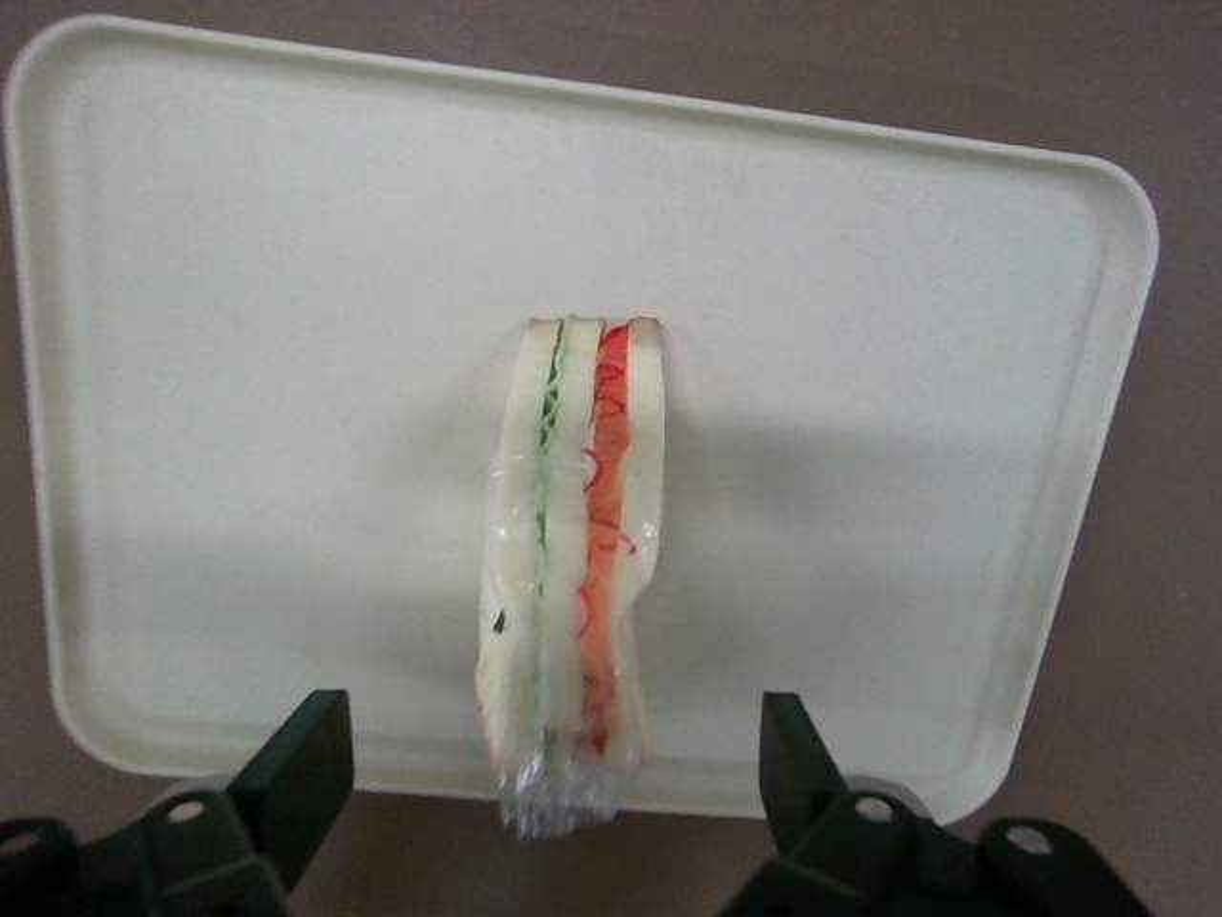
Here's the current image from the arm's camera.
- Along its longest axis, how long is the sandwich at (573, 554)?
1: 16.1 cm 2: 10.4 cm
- 1
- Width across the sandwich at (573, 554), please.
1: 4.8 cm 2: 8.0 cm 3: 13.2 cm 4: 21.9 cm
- 1
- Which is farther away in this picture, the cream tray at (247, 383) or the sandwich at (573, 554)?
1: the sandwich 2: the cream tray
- 2
